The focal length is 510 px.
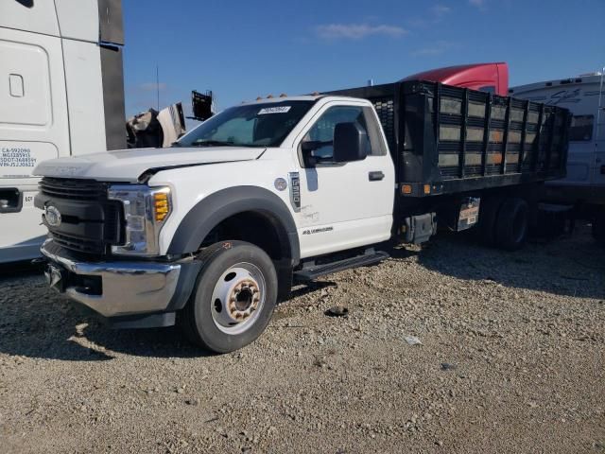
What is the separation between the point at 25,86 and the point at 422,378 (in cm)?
524

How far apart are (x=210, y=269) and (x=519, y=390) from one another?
231 centimetres

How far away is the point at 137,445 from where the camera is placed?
2.80m

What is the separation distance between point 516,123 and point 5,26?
6.74m

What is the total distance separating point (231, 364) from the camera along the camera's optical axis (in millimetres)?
3824

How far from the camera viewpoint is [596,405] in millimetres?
3238

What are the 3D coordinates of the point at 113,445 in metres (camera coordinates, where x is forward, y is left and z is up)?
(2.81, 1.04, -1.21)

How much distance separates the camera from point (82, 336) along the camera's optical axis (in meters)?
4.32

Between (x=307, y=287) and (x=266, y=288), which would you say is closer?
(x=266, y=288)

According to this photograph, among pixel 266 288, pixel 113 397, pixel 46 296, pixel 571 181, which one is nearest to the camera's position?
pixel 113 397

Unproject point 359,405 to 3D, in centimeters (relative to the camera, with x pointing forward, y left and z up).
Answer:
(322, -36, -113)

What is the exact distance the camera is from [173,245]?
3.56m

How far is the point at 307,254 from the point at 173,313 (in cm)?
149

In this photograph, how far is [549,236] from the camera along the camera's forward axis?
8.82 meters

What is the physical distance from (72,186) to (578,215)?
8464 mm

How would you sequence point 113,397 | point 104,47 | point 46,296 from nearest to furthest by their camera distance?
point 113,397
point 46,296
point 104,47

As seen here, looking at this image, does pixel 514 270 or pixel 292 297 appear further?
pixel 514 270

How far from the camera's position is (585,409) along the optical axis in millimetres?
3193

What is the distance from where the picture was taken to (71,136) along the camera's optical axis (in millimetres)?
6098

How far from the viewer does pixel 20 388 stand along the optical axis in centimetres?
344

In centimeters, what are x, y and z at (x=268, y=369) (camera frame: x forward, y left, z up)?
(375, 25, -105)

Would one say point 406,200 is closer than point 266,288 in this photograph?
No

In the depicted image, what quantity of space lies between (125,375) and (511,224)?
627 centimetres
